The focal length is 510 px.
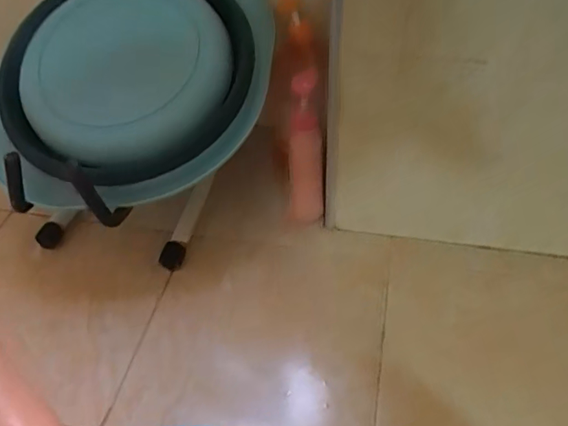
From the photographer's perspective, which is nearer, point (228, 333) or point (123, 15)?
point (228, 333)

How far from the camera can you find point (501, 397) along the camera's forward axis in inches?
22.69

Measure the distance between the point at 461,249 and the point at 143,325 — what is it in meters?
0.439

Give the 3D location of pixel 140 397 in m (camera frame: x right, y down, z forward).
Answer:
(-0.165, 0.213, 0.591)

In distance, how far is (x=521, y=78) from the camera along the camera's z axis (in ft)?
1.758

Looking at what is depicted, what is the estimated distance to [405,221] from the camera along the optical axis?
72.5 cm

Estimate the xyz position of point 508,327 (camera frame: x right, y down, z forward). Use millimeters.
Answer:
(276, 140, 629)

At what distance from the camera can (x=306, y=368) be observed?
613 millimetres

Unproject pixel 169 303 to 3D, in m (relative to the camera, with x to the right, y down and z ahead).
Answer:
(-0.152, 0.120, 0.683)

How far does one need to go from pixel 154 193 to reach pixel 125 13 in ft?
1.184

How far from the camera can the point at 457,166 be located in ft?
2.109

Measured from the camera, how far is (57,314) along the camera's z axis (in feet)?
2.331

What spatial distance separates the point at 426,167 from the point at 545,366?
275mm

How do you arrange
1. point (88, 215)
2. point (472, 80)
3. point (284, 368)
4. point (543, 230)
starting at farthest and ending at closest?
point (88, 215) > point (543, 230) > point (284, 368) > point (472, 80)

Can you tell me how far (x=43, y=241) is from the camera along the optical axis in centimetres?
75.8

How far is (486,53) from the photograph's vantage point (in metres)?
0.526

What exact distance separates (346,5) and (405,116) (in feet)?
0.535

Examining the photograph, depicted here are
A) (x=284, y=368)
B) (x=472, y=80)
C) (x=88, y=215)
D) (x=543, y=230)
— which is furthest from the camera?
(x=88, y=215)

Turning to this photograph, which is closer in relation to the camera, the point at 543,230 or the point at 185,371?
the point at 185,371

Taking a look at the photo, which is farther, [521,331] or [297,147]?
[297,147]

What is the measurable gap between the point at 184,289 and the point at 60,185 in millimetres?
209

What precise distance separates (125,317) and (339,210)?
0.335 meters

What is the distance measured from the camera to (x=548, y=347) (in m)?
0.613
